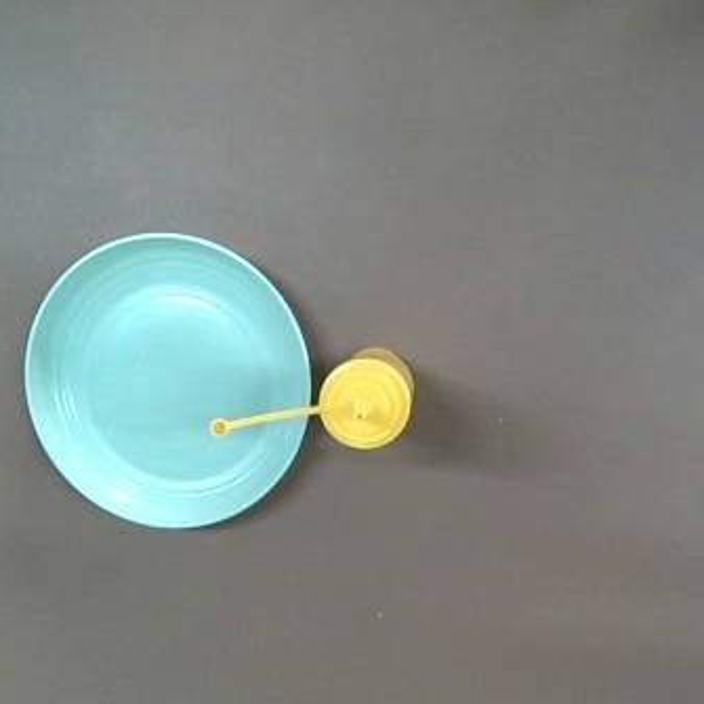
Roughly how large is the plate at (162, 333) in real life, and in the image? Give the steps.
Physical size: about 19.8 cm
Opposite edges: (168, 234), (168, 526)
Size in the image = 526 - 234 = 292 px
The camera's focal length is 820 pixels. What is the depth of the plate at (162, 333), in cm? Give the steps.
Distance = focal length * physical size / size in the image = 820 * 19.8 / 292 = 55.6 cm
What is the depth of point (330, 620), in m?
0.597
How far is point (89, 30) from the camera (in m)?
0.537
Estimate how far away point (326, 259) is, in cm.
55.1
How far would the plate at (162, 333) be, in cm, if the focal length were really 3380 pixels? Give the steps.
Distance = focal length * physical size / size in the image = 3380 * 19.8 / 292 = 229.2 cm
